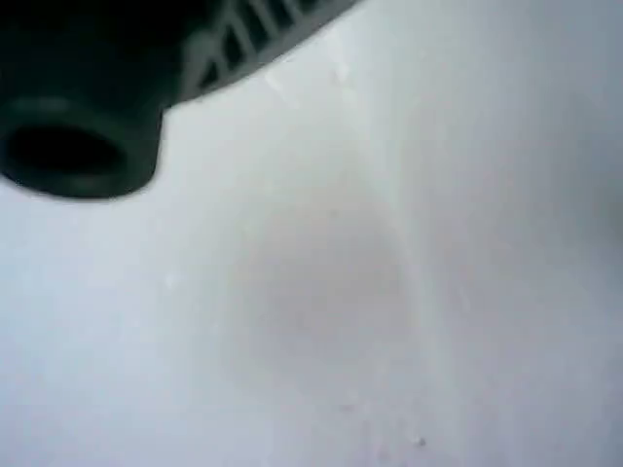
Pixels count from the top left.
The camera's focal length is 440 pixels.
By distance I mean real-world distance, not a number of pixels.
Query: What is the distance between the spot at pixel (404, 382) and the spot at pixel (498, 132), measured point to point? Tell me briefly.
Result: 5.5 inches
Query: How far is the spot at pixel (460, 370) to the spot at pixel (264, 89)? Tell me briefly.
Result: Looks like 7.2 inches.
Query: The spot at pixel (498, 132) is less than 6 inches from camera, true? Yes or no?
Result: No
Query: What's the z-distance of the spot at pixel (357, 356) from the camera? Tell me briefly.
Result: Around 9.3 inches.
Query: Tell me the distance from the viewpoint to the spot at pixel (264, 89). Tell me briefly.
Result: Close to 9.3 inches.
